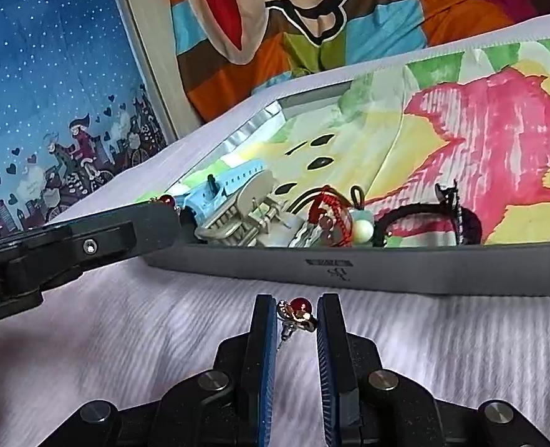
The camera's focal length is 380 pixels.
**Estimate how far point (243, 411) lies from point (496, 116) in the physical scene. Answer in cm.**
approximately 27.4 cm

**Give the pixel coordinates of a small red-beaded earring.**
(299, 311)

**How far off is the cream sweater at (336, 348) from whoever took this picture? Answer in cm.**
not in frame

